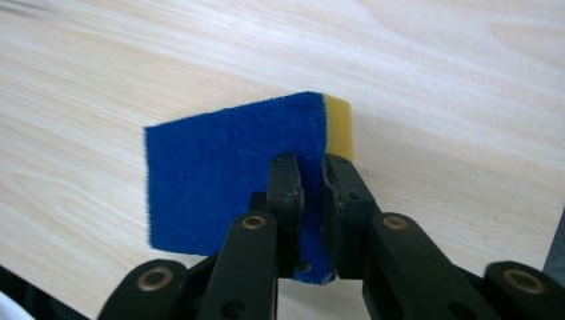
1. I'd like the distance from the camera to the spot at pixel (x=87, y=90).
approx. 22 cm
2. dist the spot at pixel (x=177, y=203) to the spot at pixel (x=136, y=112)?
approx. 8 cm
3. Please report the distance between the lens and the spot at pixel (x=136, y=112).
approx. 21 cm
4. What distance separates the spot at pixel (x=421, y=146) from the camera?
approx. 16 cm
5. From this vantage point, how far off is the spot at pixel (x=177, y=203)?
approx. 18 cm
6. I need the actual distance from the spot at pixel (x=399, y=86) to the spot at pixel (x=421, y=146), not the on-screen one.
approx. 4 cm
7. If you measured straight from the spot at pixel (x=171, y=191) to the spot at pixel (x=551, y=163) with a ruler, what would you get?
approx. 21 cm
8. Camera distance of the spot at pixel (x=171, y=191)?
approx. 18 cm
